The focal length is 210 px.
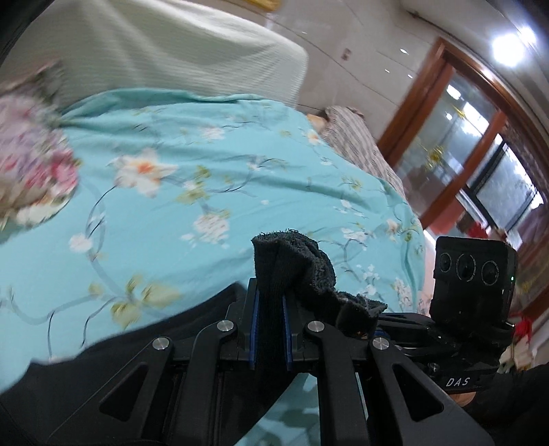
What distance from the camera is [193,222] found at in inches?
11.17

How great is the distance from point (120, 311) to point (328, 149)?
0.71 m

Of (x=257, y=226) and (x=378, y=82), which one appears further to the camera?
(x=378, y=82)

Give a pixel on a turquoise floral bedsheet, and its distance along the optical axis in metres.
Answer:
(205, 191), 0.323 metres

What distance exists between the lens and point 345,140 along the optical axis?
130.7cm

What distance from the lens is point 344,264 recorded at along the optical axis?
32.6cm

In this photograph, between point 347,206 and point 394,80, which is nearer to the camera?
point 347,206

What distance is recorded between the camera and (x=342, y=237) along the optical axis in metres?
0.37

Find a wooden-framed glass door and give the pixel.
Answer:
(463, 144)

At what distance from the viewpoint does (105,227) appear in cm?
21.6

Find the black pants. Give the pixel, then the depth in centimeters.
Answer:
(294, 270), 11.0 centimeters

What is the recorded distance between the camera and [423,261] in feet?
1.33

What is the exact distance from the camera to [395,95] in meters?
1.30

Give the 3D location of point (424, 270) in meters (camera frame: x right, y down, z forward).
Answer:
(0.363, 0.091, 0.396)

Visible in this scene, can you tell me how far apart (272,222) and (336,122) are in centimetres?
129.3

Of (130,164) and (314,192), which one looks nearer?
(130,164)

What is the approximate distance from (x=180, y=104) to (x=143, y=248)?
38.1 centimetres

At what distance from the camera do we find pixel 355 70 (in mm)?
1117

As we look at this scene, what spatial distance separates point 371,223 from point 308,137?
0.38 m

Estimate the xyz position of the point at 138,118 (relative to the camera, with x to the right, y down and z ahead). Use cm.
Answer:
(-26.3, -22.7, 32.0)
